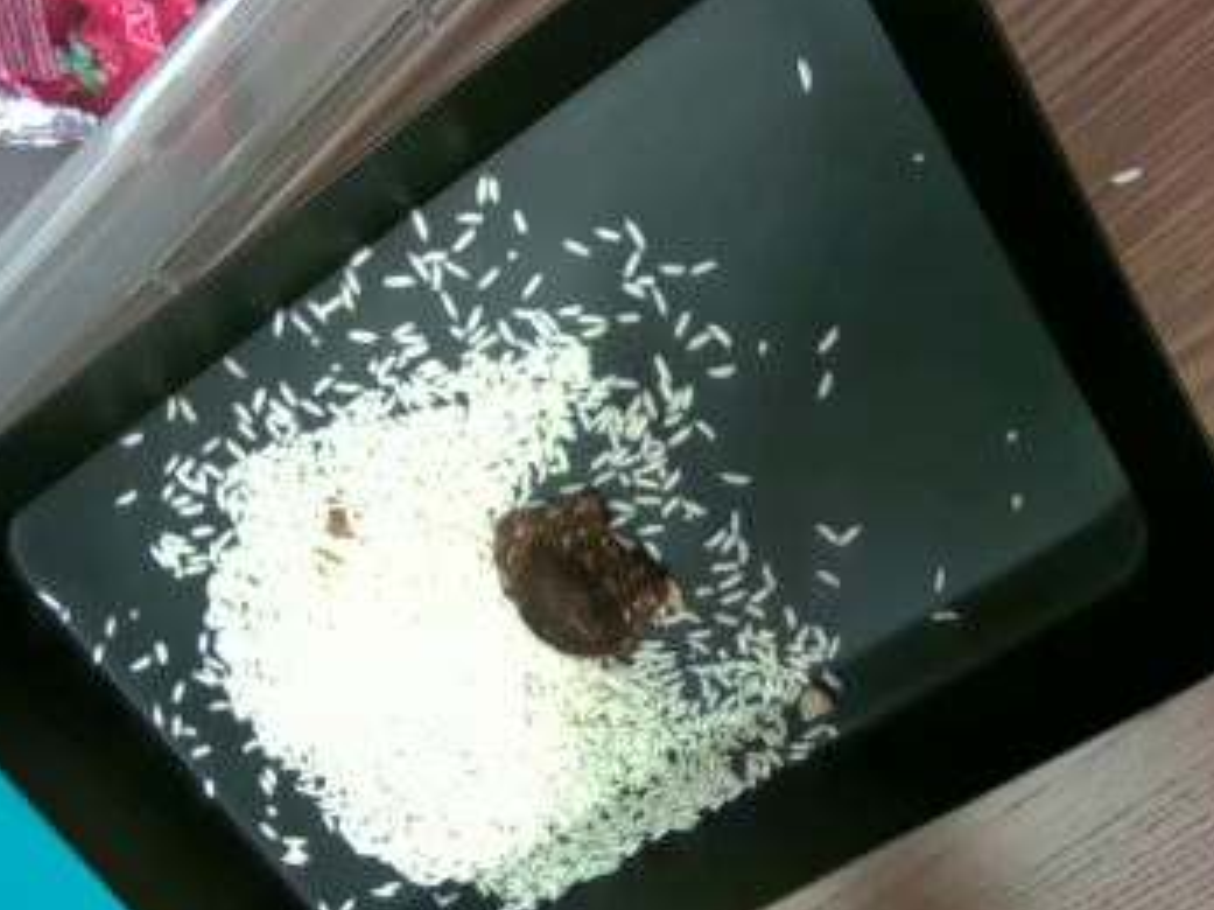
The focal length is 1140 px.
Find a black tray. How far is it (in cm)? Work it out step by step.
Pixel: (1107, 579)
Edges: (22, 783), (1097, 227)
Size in the image = sqrt((1097 - 22)**2 + (783 - 227)**2) = 1210 px
Real size ~ 27.4 cm
Distance from the camera = focal length * real size / size in the image = 1140 * 27.4 / 1210 = 25.8 cm
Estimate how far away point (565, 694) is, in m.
0.29
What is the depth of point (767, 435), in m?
0.27
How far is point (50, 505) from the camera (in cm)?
28.8
